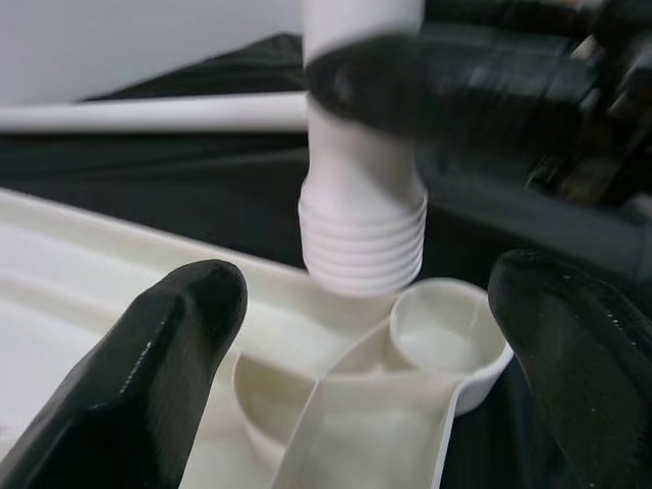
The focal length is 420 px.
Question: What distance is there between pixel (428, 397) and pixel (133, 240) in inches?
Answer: 7.4 in

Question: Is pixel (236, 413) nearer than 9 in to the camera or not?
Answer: yep

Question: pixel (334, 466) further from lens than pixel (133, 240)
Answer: nope

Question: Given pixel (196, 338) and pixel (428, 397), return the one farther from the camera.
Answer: pixel (428, 397)

